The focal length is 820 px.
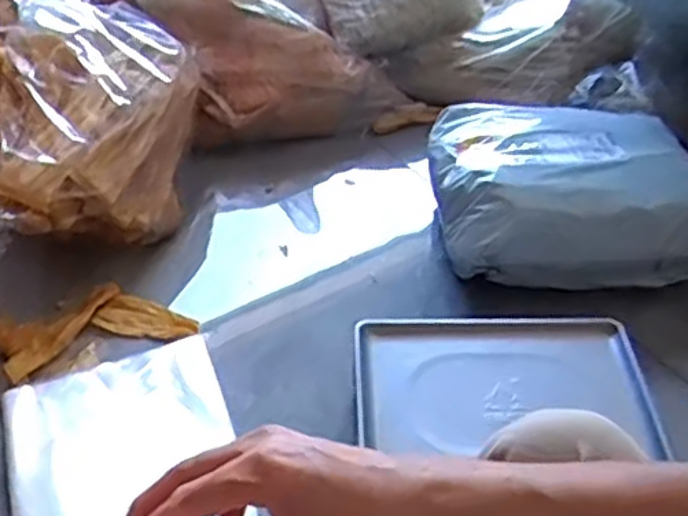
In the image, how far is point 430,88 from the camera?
1564 millimetres

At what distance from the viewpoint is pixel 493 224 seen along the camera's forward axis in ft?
3.661

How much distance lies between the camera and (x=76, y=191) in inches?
44.79

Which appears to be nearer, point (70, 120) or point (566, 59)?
point (70, 120)

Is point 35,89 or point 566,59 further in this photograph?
point 566,59

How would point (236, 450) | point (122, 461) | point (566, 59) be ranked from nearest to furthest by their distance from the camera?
point (236, 450)
point (122, 461)
point (566, 59)

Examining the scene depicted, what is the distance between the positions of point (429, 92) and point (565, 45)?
257 millimetres

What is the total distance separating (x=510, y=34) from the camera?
1522 millimetres

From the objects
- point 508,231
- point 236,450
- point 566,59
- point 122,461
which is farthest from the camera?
point 566,59

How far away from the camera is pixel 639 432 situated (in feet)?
3.077

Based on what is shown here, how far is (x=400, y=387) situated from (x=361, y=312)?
24.9cm

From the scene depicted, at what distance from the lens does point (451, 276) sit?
4.050ft

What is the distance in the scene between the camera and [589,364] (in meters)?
0.976

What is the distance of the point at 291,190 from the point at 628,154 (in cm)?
58.6

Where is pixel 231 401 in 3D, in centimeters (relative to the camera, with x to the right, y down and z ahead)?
(-15.2, 19.3, 109.9)

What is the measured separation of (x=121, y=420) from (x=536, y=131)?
0.714 m

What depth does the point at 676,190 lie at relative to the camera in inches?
45.58

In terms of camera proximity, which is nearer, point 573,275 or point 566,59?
point 573,275

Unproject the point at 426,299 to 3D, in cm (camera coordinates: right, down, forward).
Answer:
(12.1, 6.2, 121.4)

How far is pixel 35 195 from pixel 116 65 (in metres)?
0.258

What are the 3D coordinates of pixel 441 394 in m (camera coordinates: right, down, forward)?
(0.110, 0.155, 0.934)

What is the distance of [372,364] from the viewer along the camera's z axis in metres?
0.960

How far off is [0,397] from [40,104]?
421 mm
